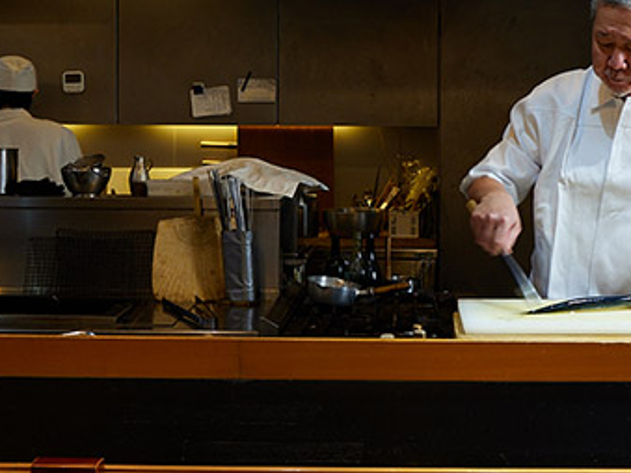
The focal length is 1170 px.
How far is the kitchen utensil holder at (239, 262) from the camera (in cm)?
388.1
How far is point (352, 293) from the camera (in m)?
3.311
